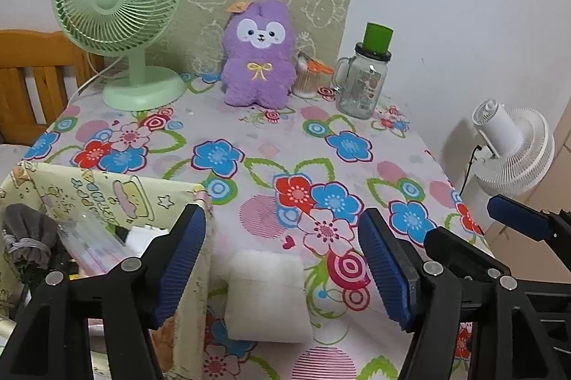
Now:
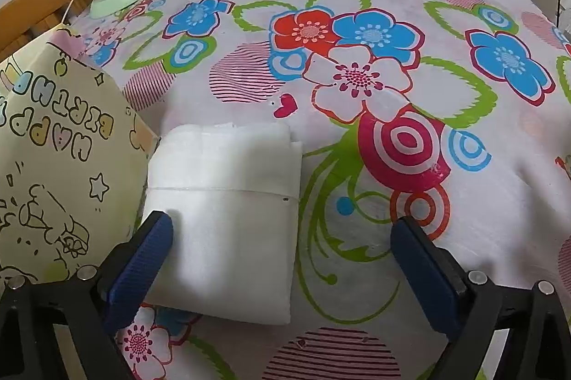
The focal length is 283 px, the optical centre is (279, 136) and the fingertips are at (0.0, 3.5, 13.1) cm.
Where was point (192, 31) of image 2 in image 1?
[216, 170]
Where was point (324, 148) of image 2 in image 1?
[310, 267]
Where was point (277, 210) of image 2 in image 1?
[298, 294]
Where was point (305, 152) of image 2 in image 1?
[303, 269]
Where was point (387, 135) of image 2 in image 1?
[341, 263]
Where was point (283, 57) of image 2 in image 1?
[284, 211]
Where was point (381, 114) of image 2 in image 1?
[338, 252]
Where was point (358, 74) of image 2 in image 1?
[326, 228]
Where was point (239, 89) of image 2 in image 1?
[260, 227]
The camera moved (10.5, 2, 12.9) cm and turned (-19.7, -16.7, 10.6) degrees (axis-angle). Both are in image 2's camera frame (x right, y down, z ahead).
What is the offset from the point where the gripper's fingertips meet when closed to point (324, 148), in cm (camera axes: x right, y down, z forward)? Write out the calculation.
In image 1: (310, 267)
Lens distortion: too large to triangulate
Depth ≈ 14.5 cm
Right of the camera = (x - centre x) × depth / focal length = (324 - 279) × 14.5 / 283 = 2.3 cm
Down from the camera = (y - centre y) × depth / focal length = (148 - 136) × 14.5 / 283 = 0.6 cm
From the fingertips = (right, down, depth) - fingertips = (2.3, 0.6, 14.5) - (0.0, 3.5, 13.1) = (2.3, -2.9, 1.4) cm
Between the fingers? no
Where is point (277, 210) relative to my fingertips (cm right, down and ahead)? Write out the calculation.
In image 1: (298, 294)
Lens distortion: too large to triangulate
Depth ≈ 11.1 cm
Right of the camera = (x - centre x) × depth / focal length = (277 - 279) × 11.1 / 283 = -0.1 cm
Down from the camera = (y - centre y) × depth / focal length = (210 - 136) × 11.1 / 283 = 2.9 cm
From the fingertips = (right, down, depth) - fingertips = (-0.1, 2.9, 11.1) - (0.0, 3.5, 13.1) = (-0.1, -0.6, -2.0) cm
Between the fingers? yes
